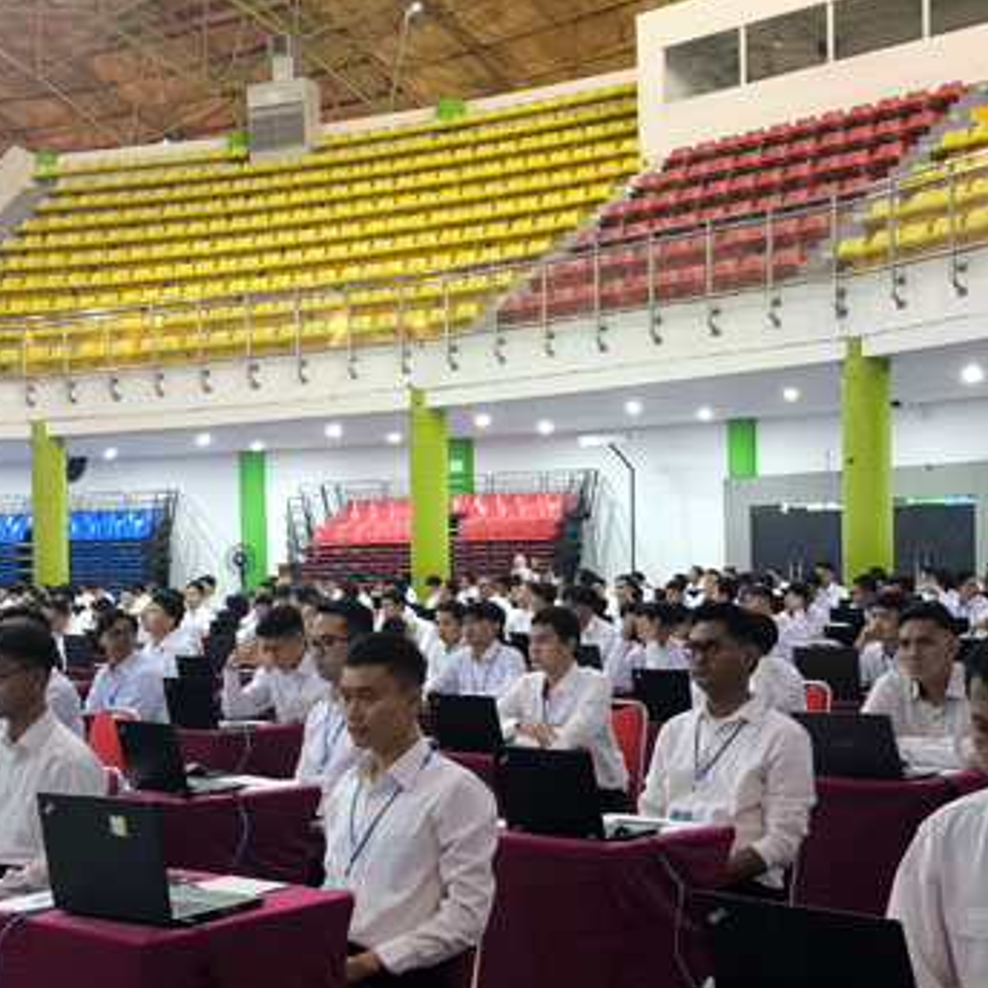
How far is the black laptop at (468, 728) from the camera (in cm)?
718.0
